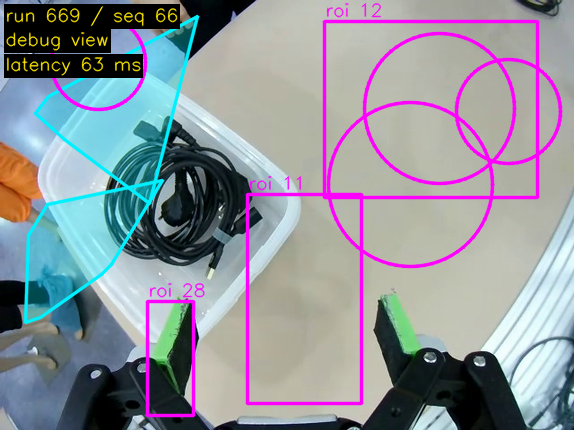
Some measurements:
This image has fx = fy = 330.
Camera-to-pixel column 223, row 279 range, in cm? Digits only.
39.9
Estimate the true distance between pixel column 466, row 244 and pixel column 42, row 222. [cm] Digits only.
171.6
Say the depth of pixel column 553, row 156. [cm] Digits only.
35.4
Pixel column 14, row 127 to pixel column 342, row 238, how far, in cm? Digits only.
268.2
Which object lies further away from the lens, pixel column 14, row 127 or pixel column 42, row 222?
pixel column 14, row 127
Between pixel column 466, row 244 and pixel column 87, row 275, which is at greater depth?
pixel column 87, row 275
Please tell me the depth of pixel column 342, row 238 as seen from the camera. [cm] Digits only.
38.8
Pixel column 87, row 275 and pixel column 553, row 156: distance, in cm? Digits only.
72.8
